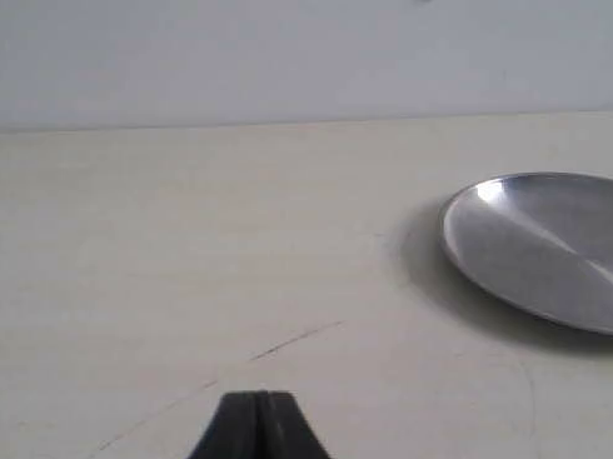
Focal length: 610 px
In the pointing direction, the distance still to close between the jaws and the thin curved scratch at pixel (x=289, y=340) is 0.25 meters.
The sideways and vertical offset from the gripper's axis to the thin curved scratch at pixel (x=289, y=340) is 0.02 meters to the right and 0.10 meters down.
